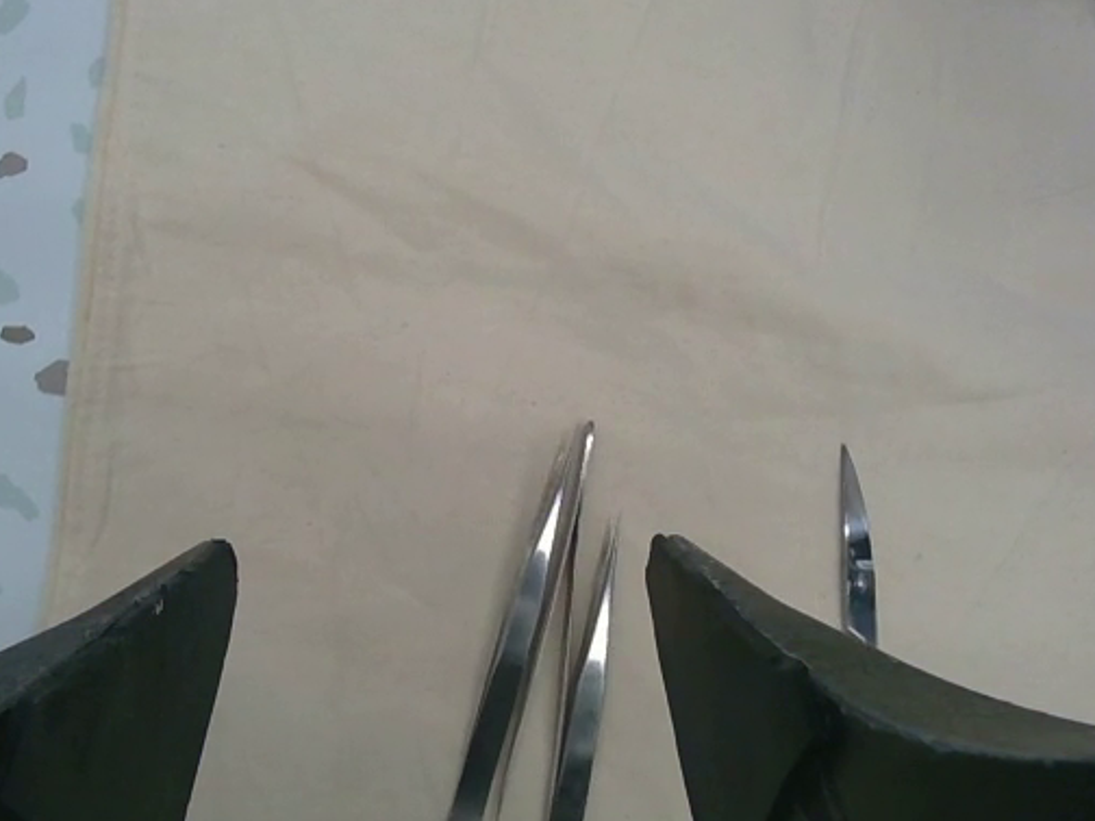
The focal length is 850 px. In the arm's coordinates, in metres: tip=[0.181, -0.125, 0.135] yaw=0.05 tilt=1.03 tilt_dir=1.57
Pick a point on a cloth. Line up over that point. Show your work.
Cloth: pixel (752, 183)
Where the gripper would land: (421, 569)
Offset right in the picture ≈ 0.115 m
Offset up in the picture ≈ 0.136 m
Picture right, in the arm's axes = (cos(yaw), sin(yaw)) = (cos(0.05), sin(0.05)) = (0.999, 0.050)
Picture up, in the arm's axes = (-sin(yaw), cos(yaw)) = (-0.050, 0.999)
Move = offset right × picture right + offset up × picture up = 0.115 × (0.999, 0.050) + 0.136 × (-0.050, 0.999) = (0.108, 0.142) m
New position = tip + move = (0.181, -0.125) + (0.108, 0.142) = (0.289, 0.017) m
Length of the move = √(0.108² + 0.142²) = 0.178 m
Already lined up (within 0.02 m)? 0.178 ≥ 0.02, so no
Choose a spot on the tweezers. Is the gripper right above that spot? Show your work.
Tweezers: pixel (522, 630)
Where the gripper would land: (421, 569)
Offset right in the picture ≈ 0.031 m
Offset up in the picture ≈ -0.020 m
Picture right, in the arm's axes = (cos(yaw), sin(yaw)) = (cos(0.05), sin(0.05)) = (0.999, 0.050)
Picture up, in the arm's axes = (-sin(yaw), cos(yaw)) = (-0.050, 0.999)
Move = offset right × picture right + offset up × picture up = 0.031 × (0.999, 0.050) + (-0.020) × (-0.050, 0.999) = (0.032, -0.018) m
New position = tip + move = (0.181, -0.125) + (0.032, -0.018) = (0.213, -0.143) m
Length of the move = √(0.032² + (-0.018)²) = 0.037 m
Lined up (within 0.02 m)? 0.037 ≥ 0.02, so no
